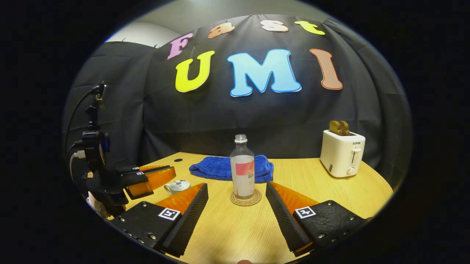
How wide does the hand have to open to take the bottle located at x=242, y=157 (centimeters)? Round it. 6 cm
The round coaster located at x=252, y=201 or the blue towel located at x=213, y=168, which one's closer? the round coaster
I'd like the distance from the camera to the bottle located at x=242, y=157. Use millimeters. 271 mm
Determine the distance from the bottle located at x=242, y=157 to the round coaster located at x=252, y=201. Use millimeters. 154 mm
